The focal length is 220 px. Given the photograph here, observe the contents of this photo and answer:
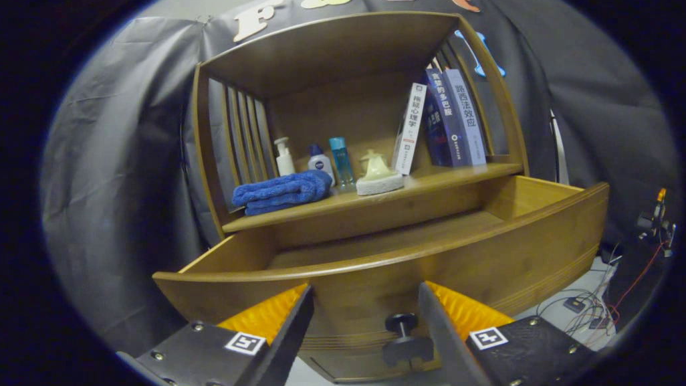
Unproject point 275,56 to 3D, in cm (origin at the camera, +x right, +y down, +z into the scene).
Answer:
(-16.1, -35.0, 38.2)

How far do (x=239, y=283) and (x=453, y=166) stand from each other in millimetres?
448

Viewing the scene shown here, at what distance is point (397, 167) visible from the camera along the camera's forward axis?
475mm

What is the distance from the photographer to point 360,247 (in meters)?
0.404

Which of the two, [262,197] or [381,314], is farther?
[262,197]

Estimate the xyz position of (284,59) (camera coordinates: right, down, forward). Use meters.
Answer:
(-0.145, -0.356, 0.406)

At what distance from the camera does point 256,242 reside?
39.9 cm

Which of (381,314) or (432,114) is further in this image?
(432,114)

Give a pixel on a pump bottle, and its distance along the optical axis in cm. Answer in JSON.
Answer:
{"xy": [283, 156], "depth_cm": 58.8}

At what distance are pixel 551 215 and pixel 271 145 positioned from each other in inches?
26.86

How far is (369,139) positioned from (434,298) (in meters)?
0.597

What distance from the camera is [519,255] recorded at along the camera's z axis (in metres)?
0.125

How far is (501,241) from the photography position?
12.5 centimetres

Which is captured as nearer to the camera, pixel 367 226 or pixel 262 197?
pixel 262 197

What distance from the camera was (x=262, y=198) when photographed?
37.8cm

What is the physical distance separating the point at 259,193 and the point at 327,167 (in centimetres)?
25.9

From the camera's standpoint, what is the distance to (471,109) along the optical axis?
37.3cm

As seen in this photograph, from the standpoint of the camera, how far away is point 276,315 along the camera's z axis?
3.79 inches

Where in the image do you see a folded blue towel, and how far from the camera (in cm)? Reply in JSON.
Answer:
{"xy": [282, 191], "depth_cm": 36.9}

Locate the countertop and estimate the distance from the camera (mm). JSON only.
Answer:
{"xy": [441, 180], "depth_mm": 309}
